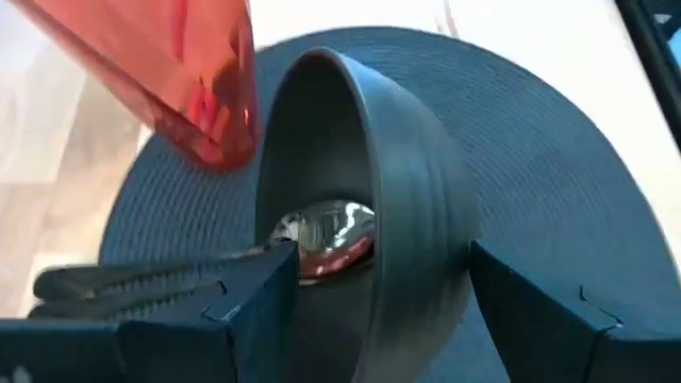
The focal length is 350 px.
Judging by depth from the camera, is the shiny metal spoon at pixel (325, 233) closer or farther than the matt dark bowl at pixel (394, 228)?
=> farther
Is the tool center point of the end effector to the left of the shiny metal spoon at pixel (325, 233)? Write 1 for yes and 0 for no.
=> 0
